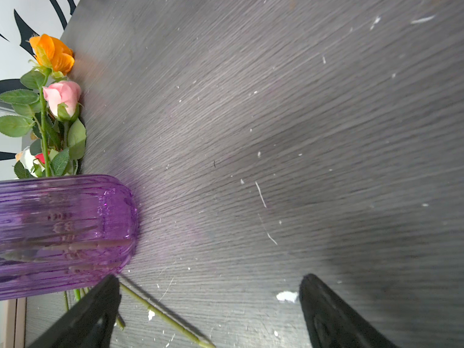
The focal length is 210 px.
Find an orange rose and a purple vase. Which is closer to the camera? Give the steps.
Orange rose: at (54, 56), depth ~ 37.4 cm
Purple vase: at (34, 236), depth ~ 15.9 cm
Comparison: 15.9 < 37.4
Closer: purple vase
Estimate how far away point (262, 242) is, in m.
0.130
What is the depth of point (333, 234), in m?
0.107
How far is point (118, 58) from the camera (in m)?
0.283
